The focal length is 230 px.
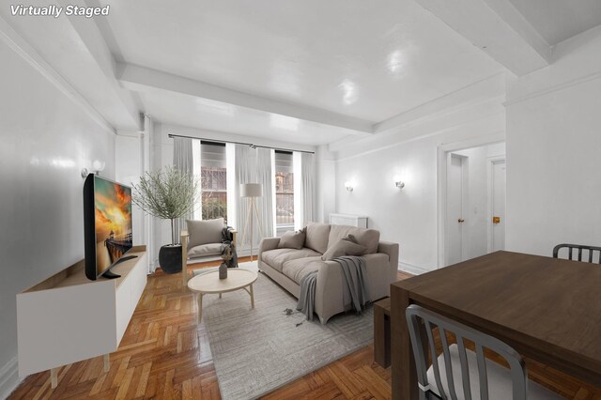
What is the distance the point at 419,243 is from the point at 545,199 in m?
1.83

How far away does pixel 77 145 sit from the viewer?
7.91ft

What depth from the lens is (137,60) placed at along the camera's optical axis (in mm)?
2432

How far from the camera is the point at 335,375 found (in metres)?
1.66

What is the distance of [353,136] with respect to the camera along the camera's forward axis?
16.3 ft

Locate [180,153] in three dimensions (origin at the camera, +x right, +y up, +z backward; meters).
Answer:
(-2.34, 0.91, -4.48)

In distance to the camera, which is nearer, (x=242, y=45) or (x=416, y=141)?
(x=242, y=45)

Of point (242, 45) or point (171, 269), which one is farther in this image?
point (171, 269)

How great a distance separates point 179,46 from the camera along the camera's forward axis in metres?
2.20

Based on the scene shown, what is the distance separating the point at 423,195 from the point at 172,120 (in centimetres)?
459

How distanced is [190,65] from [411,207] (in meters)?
3.84

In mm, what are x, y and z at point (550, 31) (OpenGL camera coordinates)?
(2193, 1477, -2012)

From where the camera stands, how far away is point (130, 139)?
142 inches

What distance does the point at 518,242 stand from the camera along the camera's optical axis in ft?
8.02

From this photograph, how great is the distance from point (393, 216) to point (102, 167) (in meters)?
4.58

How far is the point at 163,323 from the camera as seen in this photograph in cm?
235

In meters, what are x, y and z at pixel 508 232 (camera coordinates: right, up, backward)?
(2.29, -0.36, -2.53)

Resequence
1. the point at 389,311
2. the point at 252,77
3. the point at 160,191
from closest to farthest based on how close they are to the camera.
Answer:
the point at 389,311 < the point at 252,77 < the point at 160,191

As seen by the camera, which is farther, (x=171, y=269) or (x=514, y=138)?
(x=171, y=269)

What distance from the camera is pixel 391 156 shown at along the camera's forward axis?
172 inches

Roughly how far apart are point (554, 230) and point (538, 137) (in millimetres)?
923

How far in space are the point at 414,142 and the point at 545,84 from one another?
1.78 meters

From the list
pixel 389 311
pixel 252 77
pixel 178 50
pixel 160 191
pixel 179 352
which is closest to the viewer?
pixel 389 311
